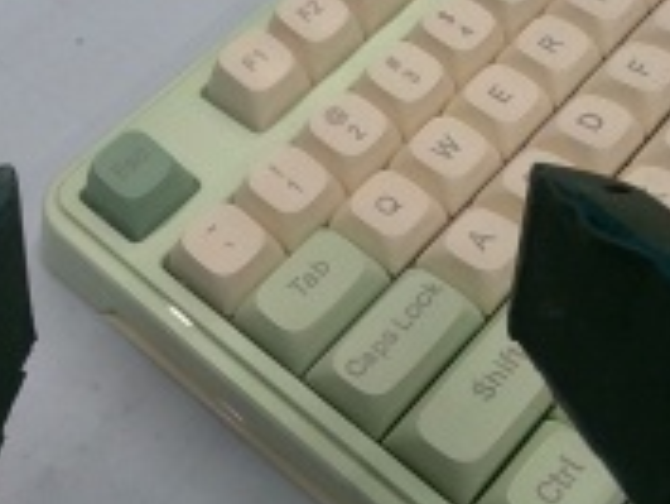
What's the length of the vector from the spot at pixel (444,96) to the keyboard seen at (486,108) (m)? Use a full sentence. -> Measured point to point, the spot at pixel (444,96) and the keyboard seen at (486,108) are 0.010 m apart.
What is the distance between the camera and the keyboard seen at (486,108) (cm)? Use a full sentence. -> Seen from the camera, the keyboard seen at (486,108) lies at a depth of 18.1 cm.
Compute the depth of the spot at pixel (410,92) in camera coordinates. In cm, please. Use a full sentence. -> The camera sees the spot at pixel (410,92) at a depth of 18.1 cm.
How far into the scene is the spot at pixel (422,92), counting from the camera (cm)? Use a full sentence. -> The distance between the lens and the spot at pixel (422,92) is 18.1 cm.
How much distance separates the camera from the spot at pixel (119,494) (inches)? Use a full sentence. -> Seen from the camera, the spot at pixel (119,494) lies at a depth of 6.6 in.
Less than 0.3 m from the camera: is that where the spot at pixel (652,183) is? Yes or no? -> Yes.
